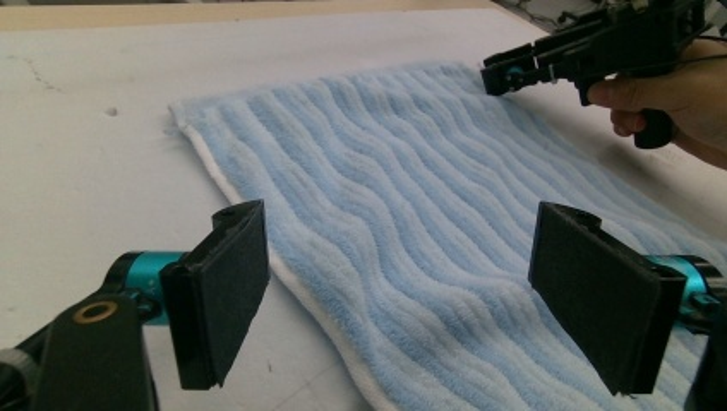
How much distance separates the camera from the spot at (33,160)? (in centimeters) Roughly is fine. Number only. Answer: 16
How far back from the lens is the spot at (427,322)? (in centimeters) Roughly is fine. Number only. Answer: 16
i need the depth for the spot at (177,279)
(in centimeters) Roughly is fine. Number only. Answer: 6
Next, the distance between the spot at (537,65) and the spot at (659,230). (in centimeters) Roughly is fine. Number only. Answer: 15
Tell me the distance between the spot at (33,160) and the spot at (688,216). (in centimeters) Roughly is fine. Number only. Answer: 40
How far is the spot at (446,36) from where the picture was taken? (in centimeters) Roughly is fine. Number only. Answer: 40
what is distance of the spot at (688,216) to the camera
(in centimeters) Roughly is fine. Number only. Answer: 27
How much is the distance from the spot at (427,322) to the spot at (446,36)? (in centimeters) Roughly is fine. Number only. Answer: 34
